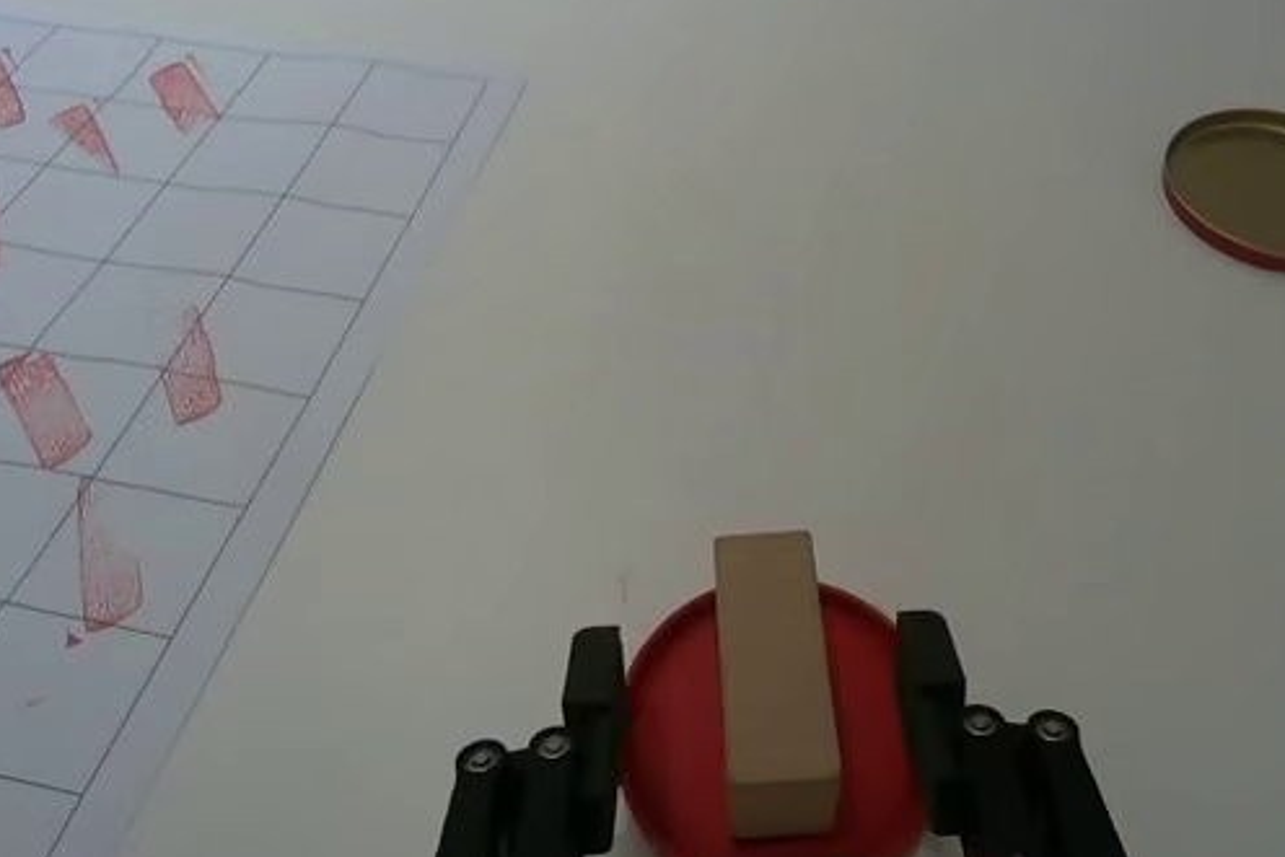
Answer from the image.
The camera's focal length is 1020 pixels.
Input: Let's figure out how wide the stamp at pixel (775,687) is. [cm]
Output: 1.9 cm.
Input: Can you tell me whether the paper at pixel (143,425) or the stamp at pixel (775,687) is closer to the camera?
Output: The stamp.
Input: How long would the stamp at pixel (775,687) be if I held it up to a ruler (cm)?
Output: 5.0 cm.
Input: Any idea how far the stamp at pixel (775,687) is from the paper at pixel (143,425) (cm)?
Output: 17.5 cm.
